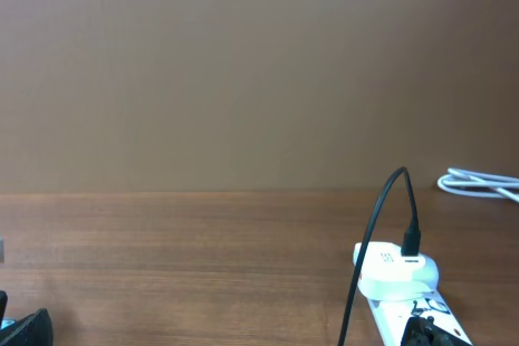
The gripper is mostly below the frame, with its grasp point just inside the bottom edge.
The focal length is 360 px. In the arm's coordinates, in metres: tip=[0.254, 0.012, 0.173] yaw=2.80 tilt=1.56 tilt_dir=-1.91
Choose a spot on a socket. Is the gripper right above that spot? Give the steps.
Socket: pixel (409, 292)
Where the gripper would land: below the image
Gap right in the image ≈ 0.159 m
Gap up in the image ≈ 0.189 m
Image right, in the arm's axes = (cos(yaw), sin(yaw)) = (cos(2.80), sin(2.80)) = (-0.942, 0.335)
Image up, in the arm's axes = (-sin(yaw), cos(yaw)) = (-0.335, -0.942)
Move = gap right × image right + gap up × image up = 0.159 × (-0.942, 0.335) + 0.189 × (-0.335, -0.942) = (-0.213, -0.125) m
Goal = tip + move = (0.254, 0.012) + (-0.213, -0.125) = (0.041, -0.113) m
Length of the move = √((-0.213)² + (-0.125)²) = 0.247 m
Lined up (within 0.02 m)? 0.247 ≥ 0.02, so no
